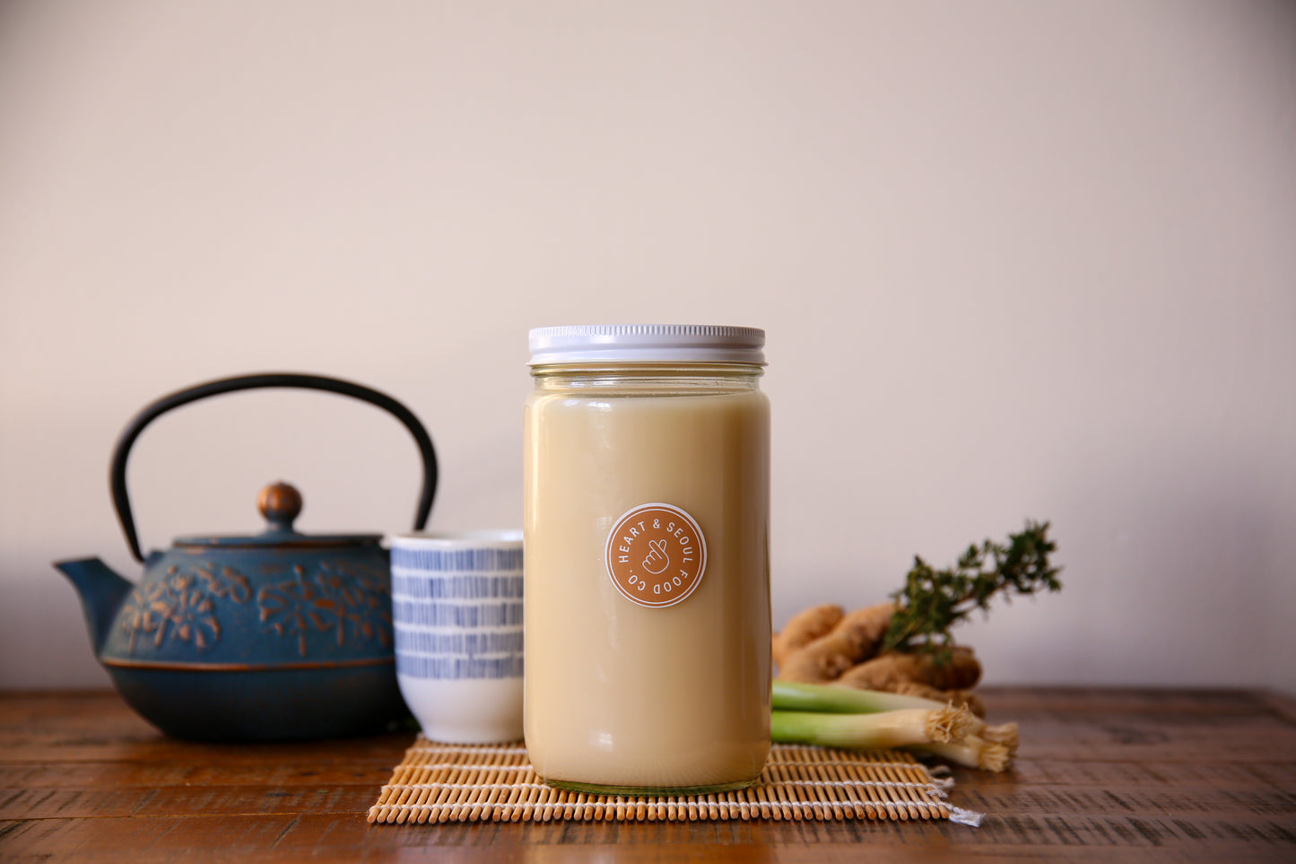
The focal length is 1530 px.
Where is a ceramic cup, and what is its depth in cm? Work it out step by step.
Position in the image: (459, 632)
Endpoints: (451, 534), (469, 741)
Span in pixels = √((469 - 451)² + (741 - 534)²) = 208 px
Real span ≈ 8.9 cm
Distance = focal length × real span / span in pixels = 1530 × 8.9 / 208 = 65.5 cm
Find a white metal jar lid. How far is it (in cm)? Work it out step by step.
Position in the image: (646, 343)
Endpoints: (532, 343), (762, 343)
Span in pixels = 762 - 532 = 230 px
Real span ≈ 8.5 cm
Distance = focal length × real span / span in pixels = 1530 × 8.5 / 230 = 56.5 cm
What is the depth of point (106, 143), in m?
0.846
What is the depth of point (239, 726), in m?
0.665
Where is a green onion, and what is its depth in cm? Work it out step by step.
Position in the image: (875, 704)
Endpoints: (774, 689), (1015, 730)
Span in pixels = √((1015 - 774)² + (730 - 689)²) = 244 px
Real span ≈ 10.5 cm
Distance = focal length × real span / span in pixels = 1530 × 10.5 / 244 = 65.8 cm
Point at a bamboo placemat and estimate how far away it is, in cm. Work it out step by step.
Position in the image: (769, 797)
Endpoints: (385, 786), (976, 817)
Span in pixels = √((976 - 385)² + (817 - 786)²) = 592 px
Real span ≈ 22.4 cm
Distance = focal length × real span / span in pixels = 1530 × 22.4 / 592 = 57.9 cm
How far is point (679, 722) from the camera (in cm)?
55.8
